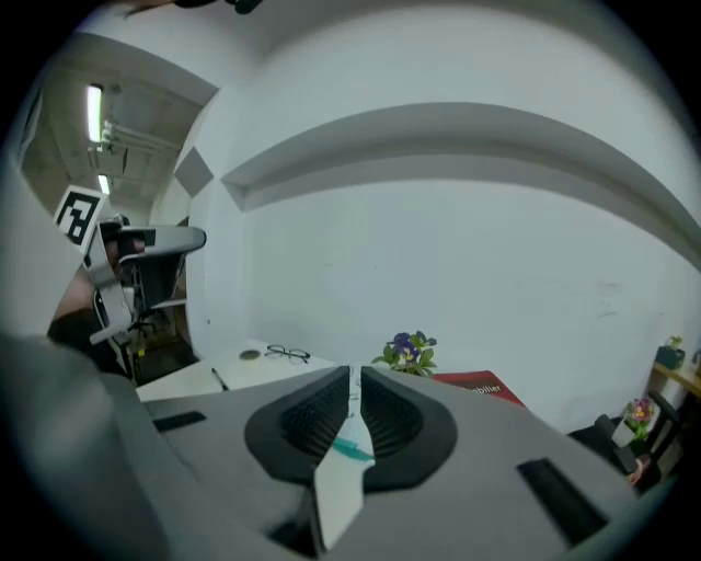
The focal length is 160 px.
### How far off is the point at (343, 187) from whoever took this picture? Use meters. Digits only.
0.549

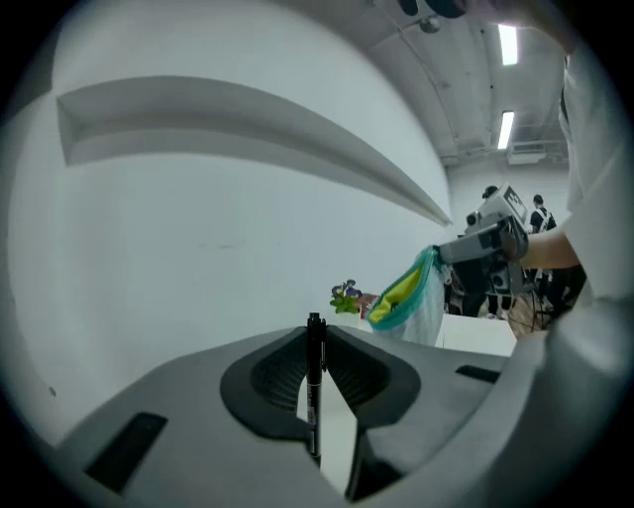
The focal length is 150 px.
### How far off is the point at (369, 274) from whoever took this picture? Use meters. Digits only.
0.849

